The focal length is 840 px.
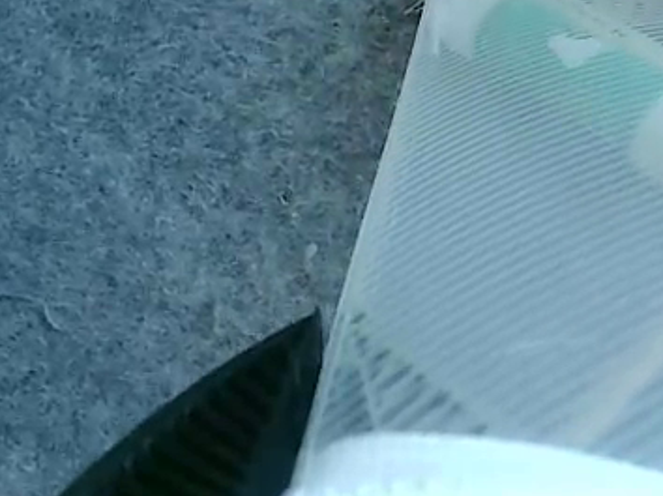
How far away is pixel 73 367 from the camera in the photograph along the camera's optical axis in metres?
0.265

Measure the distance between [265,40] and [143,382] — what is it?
0.111 meters

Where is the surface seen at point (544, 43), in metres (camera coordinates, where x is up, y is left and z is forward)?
(0.060, -0.063, 0.246)

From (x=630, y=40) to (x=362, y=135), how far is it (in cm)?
8.4

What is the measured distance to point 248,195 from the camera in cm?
25.8

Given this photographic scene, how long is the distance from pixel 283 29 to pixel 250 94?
2.2cm

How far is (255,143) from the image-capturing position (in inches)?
10.06

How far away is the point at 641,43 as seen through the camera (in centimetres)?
24.7

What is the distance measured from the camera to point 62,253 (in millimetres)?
258

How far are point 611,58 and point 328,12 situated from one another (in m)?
0.085

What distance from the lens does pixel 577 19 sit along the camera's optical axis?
24.6cm

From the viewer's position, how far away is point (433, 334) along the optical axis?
9.95 inches

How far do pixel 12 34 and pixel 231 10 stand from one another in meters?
0.063

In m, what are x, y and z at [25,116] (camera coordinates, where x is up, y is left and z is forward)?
(0.038, 0.090, 0.251)

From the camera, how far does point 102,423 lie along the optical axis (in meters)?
0.268

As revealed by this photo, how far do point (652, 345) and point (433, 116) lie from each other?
94 mm

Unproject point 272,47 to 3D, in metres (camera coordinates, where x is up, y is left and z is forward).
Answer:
(0.060, 0.018, 0.253)

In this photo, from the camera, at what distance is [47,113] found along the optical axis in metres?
0.251
